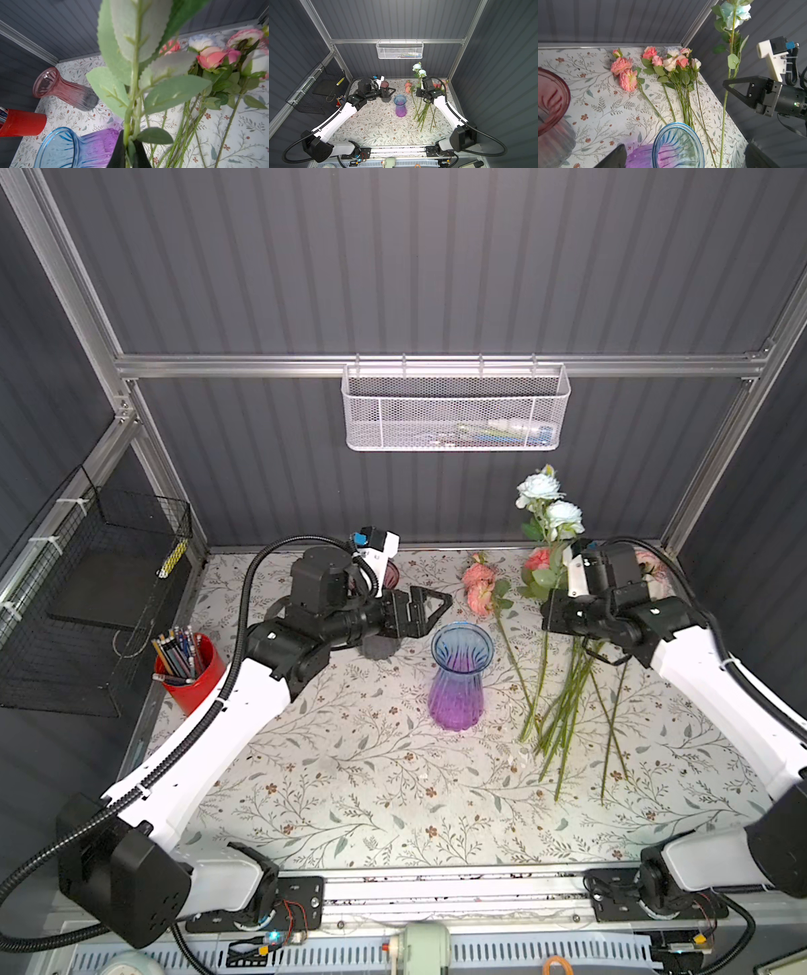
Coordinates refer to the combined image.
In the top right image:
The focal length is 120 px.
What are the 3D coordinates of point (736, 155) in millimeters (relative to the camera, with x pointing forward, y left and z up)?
(549, -303, -315)

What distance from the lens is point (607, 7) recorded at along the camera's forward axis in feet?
1.47

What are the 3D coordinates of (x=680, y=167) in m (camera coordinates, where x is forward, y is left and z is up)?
(0.226, -0.017, -0.145)

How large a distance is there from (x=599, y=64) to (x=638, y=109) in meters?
0.21

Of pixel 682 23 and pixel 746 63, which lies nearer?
pixel 746 63

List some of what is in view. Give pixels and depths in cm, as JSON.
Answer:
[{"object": "pale blue flower", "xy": [735, 12], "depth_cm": 22.7}]

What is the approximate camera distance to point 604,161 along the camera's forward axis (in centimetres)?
8.0

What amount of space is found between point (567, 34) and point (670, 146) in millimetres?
500

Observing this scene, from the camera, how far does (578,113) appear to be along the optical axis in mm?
365

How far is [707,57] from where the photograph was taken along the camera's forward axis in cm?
78.2

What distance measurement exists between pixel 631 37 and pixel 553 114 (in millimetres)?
504

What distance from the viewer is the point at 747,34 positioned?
0.58 m

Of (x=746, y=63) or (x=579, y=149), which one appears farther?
(x=746, y=63)

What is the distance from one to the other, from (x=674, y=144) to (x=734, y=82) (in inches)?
7.14

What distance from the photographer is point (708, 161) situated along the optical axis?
0.47 m

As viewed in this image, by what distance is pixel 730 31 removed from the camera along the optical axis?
28.9 cm

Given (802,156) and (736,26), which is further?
(802,156)

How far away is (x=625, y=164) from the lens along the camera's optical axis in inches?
3.89
